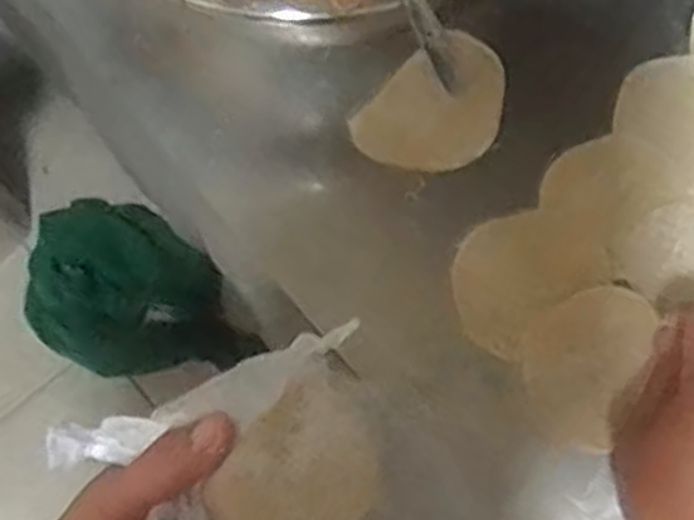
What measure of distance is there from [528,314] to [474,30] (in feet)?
0.553

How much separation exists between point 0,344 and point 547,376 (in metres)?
1.045

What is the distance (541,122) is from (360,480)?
22.4cm

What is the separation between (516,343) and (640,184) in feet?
0.380

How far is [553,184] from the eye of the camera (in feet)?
1.718

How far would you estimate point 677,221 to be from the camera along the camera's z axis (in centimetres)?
51.3

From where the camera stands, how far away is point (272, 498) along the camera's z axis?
419 millimetres

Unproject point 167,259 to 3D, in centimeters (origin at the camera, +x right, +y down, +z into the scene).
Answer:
(-23.6, -0.1, 129.1)

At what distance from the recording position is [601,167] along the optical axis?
1.715ft

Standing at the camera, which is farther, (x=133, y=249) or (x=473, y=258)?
(x=133, y=249)

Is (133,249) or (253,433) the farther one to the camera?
(133,249)

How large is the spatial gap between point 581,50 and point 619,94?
34mm

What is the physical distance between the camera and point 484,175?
52.6cm

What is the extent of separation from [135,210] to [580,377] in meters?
0.917

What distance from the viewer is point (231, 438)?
40.1cm

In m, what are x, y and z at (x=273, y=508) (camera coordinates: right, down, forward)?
(-0.031, 0.108, 0.419)

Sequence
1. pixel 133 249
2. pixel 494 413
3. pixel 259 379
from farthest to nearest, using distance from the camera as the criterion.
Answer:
pixel 133 249
pixel 494 413
pixel 259 379

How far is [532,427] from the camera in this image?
49.3 cm

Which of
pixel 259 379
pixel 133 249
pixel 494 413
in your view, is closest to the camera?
pixel 259 379

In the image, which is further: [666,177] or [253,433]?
[666,177]

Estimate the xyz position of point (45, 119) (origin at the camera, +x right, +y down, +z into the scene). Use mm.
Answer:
(-420, -197, 1377)

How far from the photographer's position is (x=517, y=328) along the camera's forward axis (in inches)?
19.76

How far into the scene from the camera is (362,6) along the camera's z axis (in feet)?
1.384
